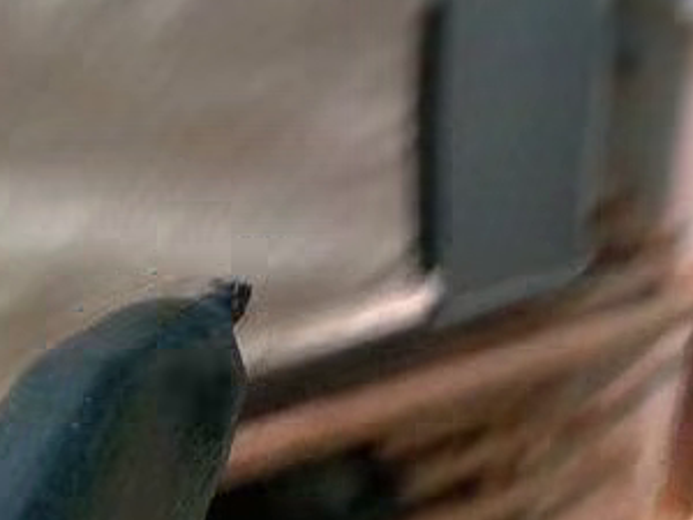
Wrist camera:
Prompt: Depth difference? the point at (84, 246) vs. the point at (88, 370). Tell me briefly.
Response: The point at (84, 246) is 238 millimeters farther back.

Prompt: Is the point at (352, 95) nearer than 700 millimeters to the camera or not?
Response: yes

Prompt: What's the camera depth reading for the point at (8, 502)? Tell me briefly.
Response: The depth is 65 millimeters.

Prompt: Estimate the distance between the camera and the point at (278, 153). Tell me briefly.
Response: The depth is 328 millimeters.

